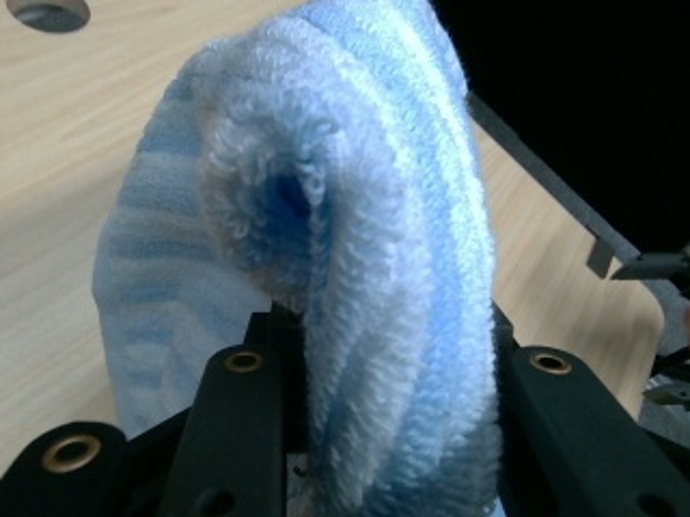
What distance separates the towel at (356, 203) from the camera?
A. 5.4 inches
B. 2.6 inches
B
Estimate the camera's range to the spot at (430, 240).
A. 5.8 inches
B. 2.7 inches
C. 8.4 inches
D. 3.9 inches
B
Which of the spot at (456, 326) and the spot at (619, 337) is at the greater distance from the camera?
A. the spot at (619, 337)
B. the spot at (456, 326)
A
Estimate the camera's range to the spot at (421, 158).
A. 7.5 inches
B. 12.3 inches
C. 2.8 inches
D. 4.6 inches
C
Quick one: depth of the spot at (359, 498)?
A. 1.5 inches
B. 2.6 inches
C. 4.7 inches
B
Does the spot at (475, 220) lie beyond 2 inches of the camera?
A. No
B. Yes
B
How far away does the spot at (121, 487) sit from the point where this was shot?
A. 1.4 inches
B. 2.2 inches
B
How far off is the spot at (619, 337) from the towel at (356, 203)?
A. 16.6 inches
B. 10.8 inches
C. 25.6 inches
A
